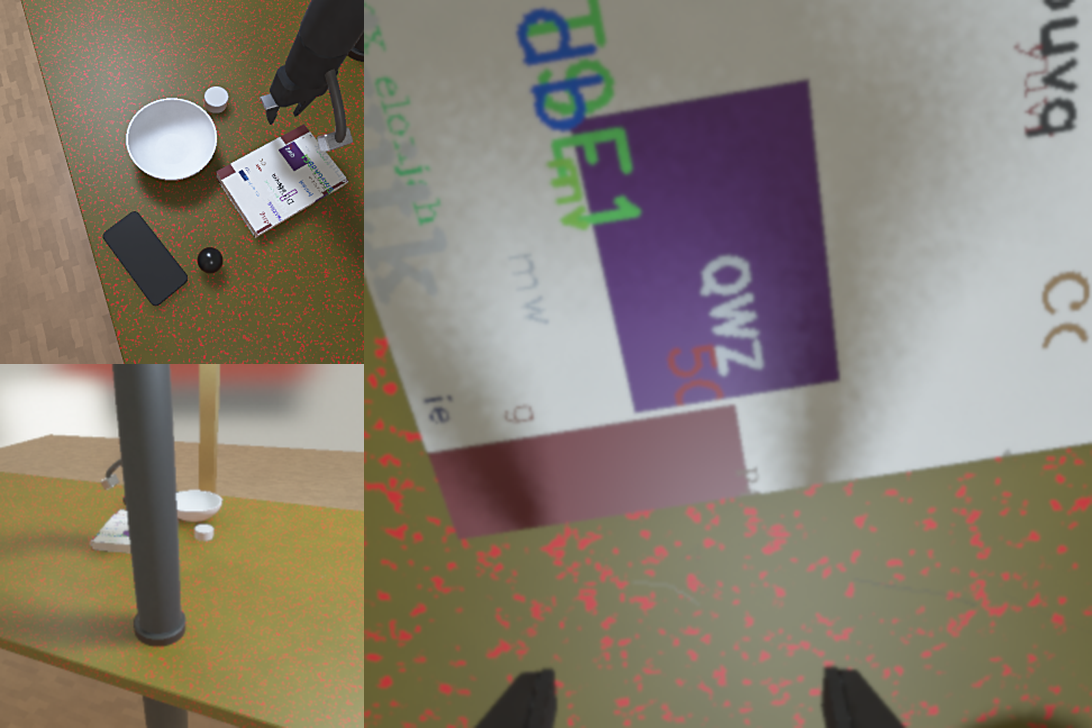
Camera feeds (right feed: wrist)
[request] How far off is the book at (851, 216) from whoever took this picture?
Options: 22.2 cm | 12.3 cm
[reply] 12.3 cm
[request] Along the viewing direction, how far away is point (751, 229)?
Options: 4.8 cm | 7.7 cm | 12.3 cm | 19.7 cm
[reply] 12.3 cm
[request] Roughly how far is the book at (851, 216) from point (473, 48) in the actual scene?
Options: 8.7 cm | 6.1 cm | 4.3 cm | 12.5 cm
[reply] 6.1 cm
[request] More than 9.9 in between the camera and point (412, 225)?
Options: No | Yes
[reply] No
